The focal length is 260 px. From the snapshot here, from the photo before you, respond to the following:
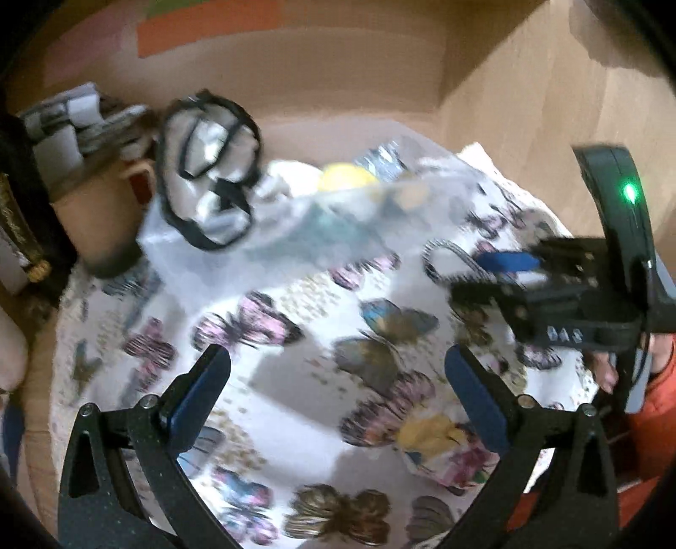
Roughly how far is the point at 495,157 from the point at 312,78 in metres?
0.324

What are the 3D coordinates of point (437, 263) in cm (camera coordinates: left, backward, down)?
(-8.6, -21.2, -0.8)

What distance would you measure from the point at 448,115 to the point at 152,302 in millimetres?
548

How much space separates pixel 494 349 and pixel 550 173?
30.4cm

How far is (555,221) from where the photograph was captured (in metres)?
0.257

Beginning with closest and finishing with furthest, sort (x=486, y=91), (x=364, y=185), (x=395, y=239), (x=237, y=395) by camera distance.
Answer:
(x=237, y=395) < (x=364, y=185) < (x=395, y=239) < (x=486, y=91)

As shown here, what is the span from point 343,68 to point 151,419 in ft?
1.508

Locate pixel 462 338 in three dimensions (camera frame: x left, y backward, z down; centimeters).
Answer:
(-8.7, -16.3, 4.6)

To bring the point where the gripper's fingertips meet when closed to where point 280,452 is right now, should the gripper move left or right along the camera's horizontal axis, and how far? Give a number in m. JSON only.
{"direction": "left", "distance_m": 0.030}

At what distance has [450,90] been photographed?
37.2 cm

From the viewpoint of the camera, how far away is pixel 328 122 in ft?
0.824

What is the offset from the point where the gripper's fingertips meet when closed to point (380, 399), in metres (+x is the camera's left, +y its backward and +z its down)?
(-0.025, -0.005, 0.038)

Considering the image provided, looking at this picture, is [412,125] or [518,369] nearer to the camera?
[518,369]

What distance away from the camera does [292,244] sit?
0.166 metres

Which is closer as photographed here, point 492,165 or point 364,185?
point 364,185

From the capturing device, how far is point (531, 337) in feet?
0.342

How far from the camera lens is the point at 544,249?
0.159 meters

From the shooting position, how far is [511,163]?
325mm

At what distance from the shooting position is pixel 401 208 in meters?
0.178

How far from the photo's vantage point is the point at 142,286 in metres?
0.179

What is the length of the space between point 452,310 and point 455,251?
70 mm

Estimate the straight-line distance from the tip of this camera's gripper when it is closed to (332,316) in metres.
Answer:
0.044

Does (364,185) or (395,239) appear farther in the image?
(395,239)

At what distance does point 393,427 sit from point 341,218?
131 millimetres

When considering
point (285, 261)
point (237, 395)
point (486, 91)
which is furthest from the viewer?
point (486, 91)

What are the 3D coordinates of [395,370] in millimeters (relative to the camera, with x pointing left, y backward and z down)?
(-35, -148, 60)

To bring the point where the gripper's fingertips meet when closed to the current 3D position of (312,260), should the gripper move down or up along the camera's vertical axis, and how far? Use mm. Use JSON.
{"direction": "up", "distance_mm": 44}
